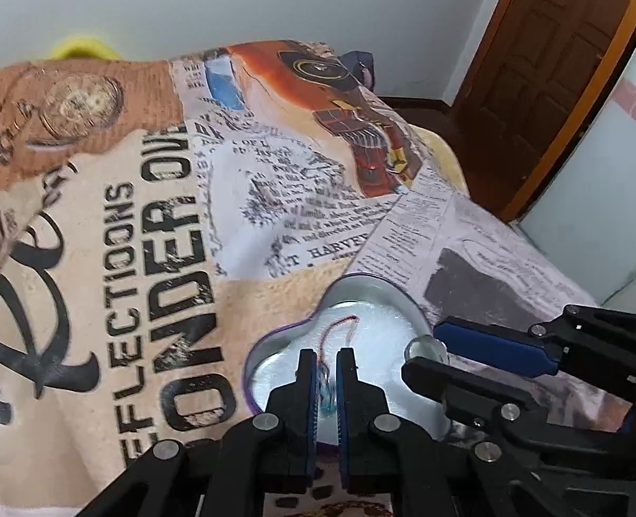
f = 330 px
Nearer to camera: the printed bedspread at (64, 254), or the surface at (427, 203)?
the printed bedspread at (64, 254)
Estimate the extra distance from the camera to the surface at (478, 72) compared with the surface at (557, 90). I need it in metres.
0.41 metres
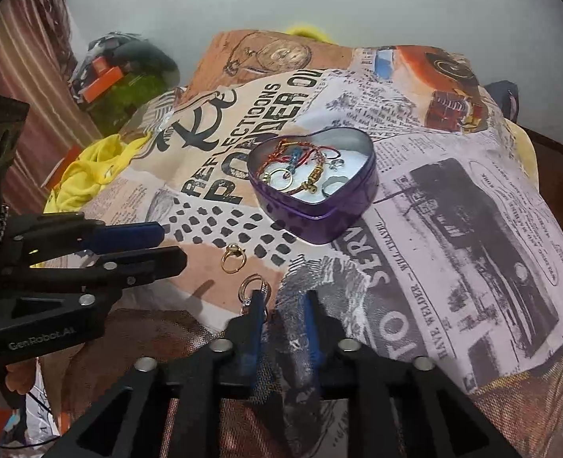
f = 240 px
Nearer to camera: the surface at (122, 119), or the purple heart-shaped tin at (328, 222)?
the purple heart-shaped tin at (328, 222)
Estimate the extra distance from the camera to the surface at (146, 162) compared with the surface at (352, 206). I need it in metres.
0.10 metres
